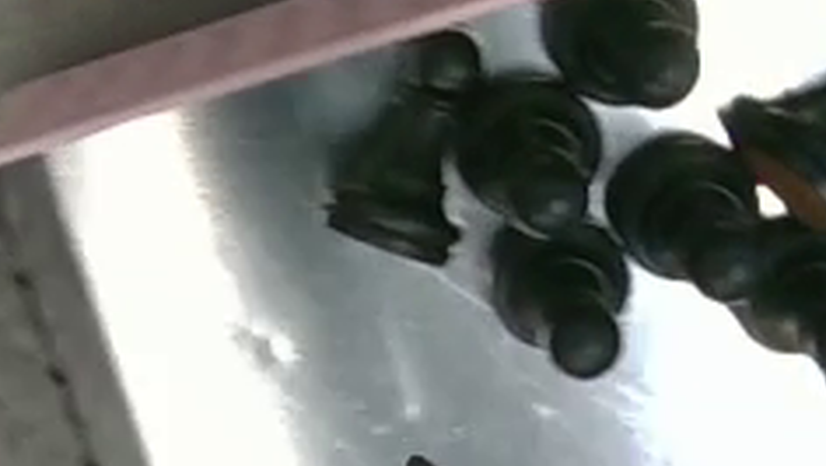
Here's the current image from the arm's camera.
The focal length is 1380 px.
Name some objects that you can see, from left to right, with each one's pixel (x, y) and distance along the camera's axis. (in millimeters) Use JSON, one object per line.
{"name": "black chess piece", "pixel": [390, 183], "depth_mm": 200}
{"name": "black chess piece", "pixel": [530, 152], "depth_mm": 188}
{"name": "black chess piece", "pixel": [565, 296], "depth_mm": 195}
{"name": "black chess piece", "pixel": [684, 204], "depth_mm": 196}

